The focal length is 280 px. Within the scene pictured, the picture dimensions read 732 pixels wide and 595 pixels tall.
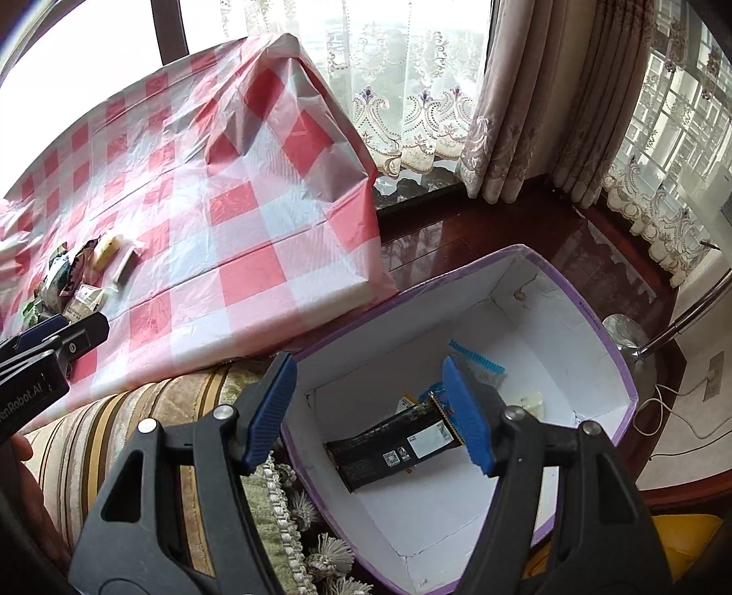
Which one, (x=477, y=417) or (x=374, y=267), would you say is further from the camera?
(x=374, y=267)

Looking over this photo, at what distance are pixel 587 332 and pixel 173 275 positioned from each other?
44.5 cm

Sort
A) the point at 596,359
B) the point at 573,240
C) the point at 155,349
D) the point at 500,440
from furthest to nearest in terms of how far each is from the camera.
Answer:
the point at 573,240, the point at 596,359, the point at 155,349, the point at 500,440

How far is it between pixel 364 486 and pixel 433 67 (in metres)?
1.068

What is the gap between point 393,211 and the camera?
1103mm

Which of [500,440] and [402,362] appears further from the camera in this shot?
[402,362]

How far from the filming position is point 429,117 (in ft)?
2.937

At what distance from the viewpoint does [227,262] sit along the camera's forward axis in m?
0.237

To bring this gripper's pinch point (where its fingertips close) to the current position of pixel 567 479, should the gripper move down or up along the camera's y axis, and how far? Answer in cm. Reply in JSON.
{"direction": "down", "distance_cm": 1.8}

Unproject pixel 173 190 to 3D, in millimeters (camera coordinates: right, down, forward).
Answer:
(-275, -130, 306)

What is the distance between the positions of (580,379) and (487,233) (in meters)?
0.997

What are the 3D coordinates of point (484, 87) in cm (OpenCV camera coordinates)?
(40.2, -69.7, 76.0)

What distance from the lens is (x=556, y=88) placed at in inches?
29.29

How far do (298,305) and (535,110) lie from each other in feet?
3.393

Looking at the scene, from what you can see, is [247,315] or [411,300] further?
[411,300]

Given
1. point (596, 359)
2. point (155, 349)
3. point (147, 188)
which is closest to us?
point (155, 349)

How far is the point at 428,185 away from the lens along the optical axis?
112.8 cm

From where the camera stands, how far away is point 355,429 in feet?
0.921

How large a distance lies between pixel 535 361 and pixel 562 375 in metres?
0.045

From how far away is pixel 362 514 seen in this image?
8.66 inches

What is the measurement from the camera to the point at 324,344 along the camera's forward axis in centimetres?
23.2

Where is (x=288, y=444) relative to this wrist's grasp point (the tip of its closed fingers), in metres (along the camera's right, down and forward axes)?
(-0.063, 0.083, 0.051)

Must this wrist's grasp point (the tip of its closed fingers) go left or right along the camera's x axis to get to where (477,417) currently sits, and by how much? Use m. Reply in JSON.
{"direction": "right", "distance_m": 0.032}

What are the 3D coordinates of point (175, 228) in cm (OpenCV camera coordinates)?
(-22.6, -6.5, 26.4)

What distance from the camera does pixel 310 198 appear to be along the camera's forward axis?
0.274 metres

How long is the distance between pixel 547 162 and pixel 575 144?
0.657 ft

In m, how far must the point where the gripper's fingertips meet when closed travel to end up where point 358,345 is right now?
0.144
